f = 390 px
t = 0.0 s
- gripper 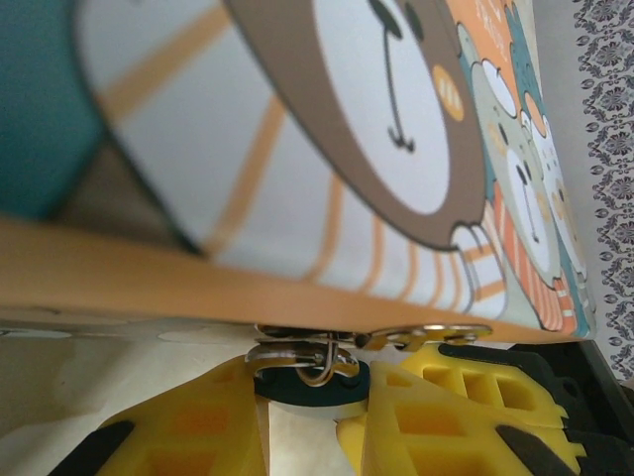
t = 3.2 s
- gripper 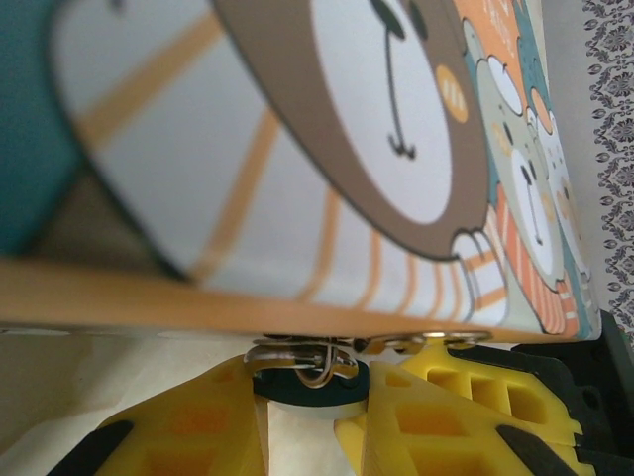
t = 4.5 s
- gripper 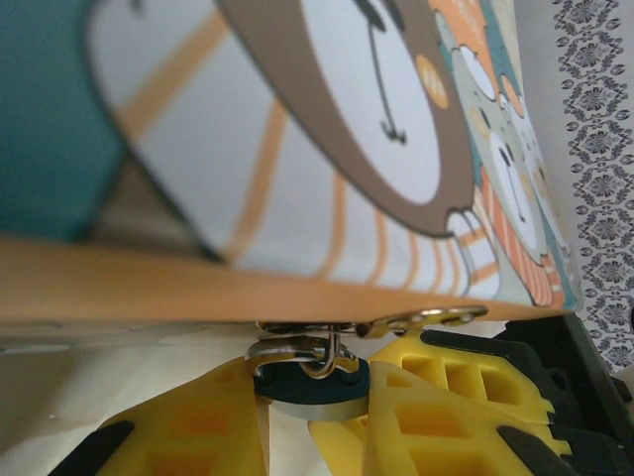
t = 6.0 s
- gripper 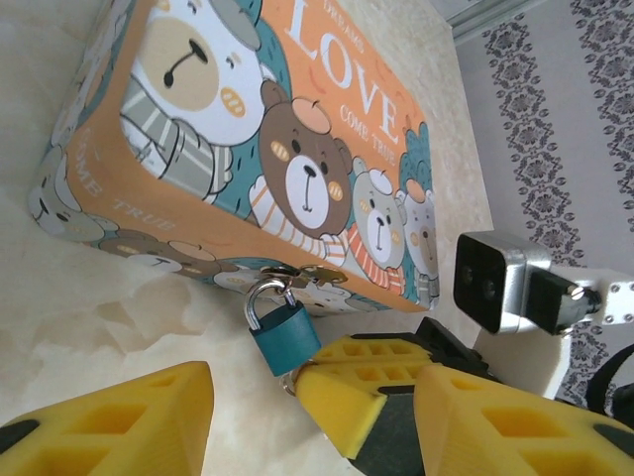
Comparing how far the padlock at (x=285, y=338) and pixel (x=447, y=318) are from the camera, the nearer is the padlock at (x=285, y=338).
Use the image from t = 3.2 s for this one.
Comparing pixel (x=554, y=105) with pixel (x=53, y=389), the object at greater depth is pixel (x=554, y=105).
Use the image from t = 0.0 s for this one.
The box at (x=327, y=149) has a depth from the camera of 0.053 meters.
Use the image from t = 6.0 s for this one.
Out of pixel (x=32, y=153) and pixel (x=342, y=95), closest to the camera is pixel (x=32, y=153).
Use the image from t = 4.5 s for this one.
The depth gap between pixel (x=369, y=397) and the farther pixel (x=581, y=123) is 0.460 meters.
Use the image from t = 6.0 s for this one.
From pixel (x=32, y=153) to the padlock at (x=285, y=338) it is 0.115 meters.
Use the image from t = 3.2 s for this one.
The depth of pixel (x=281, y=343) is 0.081 meters.
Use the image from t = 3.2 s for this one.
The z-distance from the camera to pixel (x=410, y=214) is 0.064 meters.
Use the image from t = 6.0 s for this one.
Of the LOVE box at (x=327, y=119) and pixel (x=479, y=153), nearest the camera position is the LOVE box at (x=327, y=119).
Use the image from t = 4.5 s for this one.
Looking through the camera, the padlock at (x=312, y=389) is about 0.080 meters away.
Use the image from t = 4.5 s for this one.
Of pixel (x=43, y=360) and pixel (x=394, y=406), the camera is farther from pixel (x=43, y=360).
